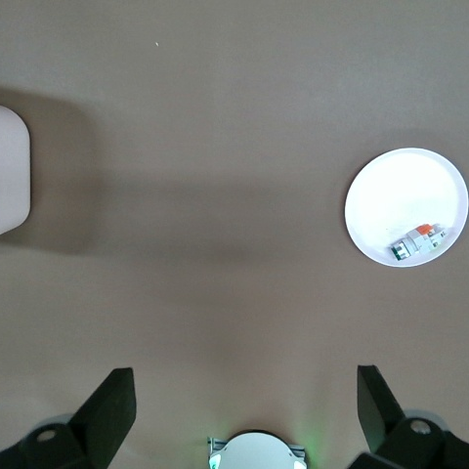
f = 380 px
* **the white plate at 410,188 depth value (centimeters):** 58
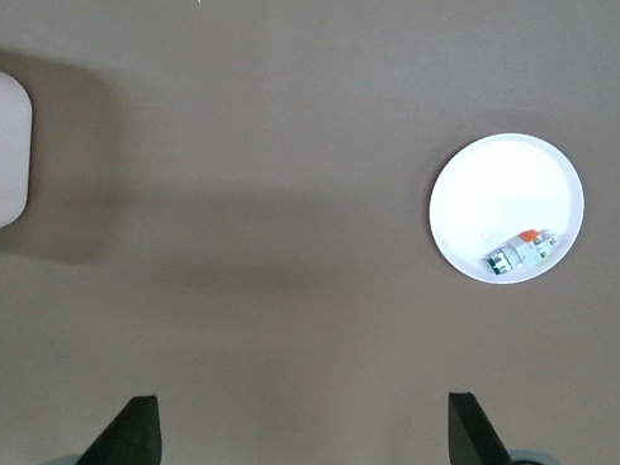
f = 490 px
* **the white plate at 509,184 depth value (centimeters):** 60
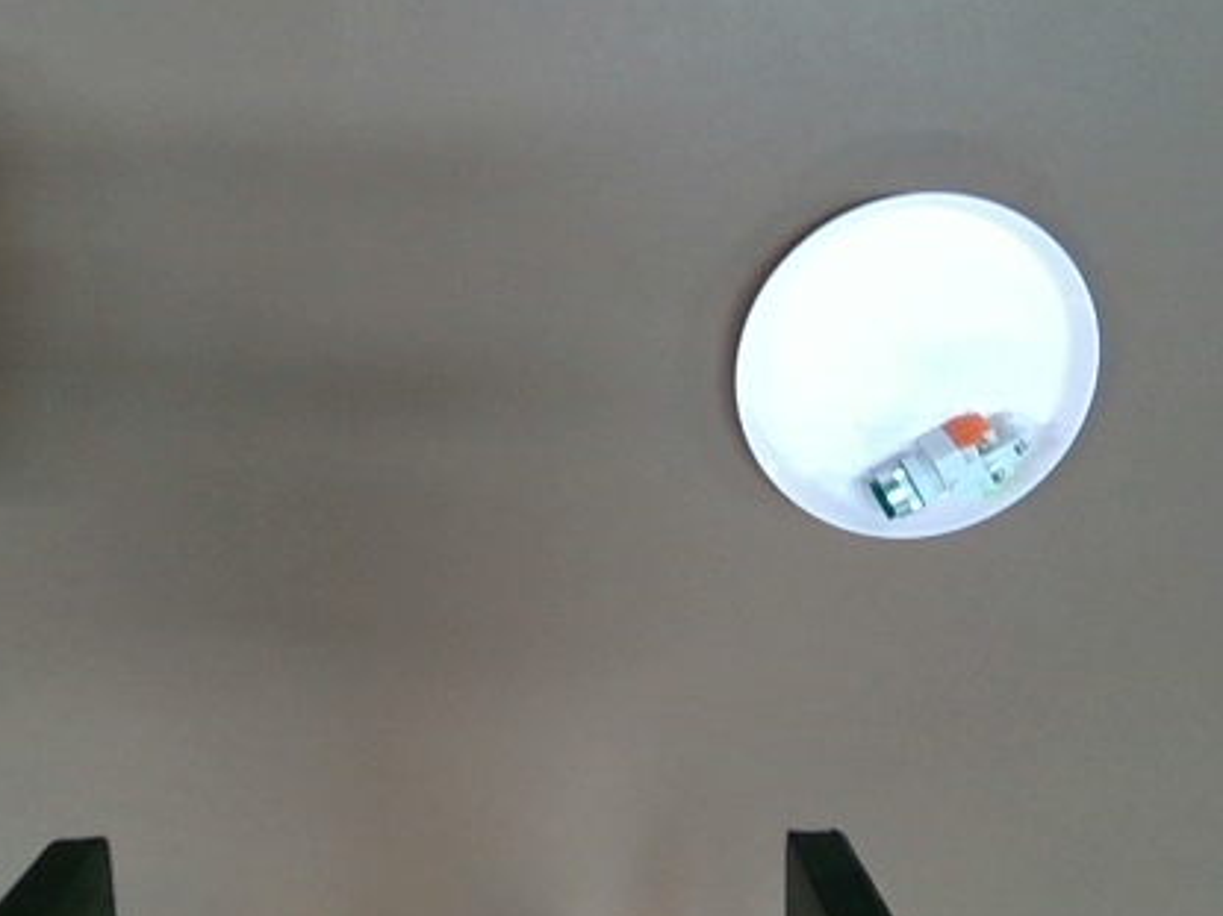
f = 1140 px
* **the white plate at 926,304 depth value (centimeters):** 59
